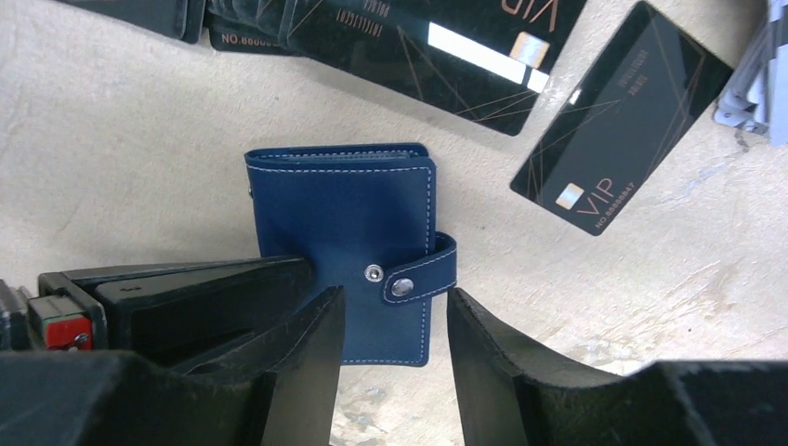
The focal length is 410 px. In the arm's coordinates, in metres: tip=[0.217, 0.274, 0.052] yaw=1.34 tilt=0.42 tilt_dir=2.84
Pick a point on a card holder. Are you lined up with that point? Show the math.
Card holder: pixel (343, 197)
Spot straight below the gripper: (395, 270)
Error right in the picture ≈ -0.020 m
Error up in the picture ≈ 0.030 m
Picture right, in the arm's axes = (cos(yaw), sin(yaw)) = (cos(1.34), sin(1.34)) = (0.229, 0.973)
Picture up, in the arm's axes = (-sin(yaw), cos(yaw)) = (-0.973, 0.229)
Move = error right × picture right + error up × picture up = -0.020 × (0.229, 0.973) + 0.030 × (-0.973, 0.229) = (-0.034, -0.013) m
New position = tip + move = (0.217, 0.274) + (-0.034, -0.013) = (0.183, 0.261) m
Distance to move = √((-0.034)² + (-0.013)²) = 0.036 m
Lined up (within 0.02 m)? 0.036 ≥ 0.02, so no
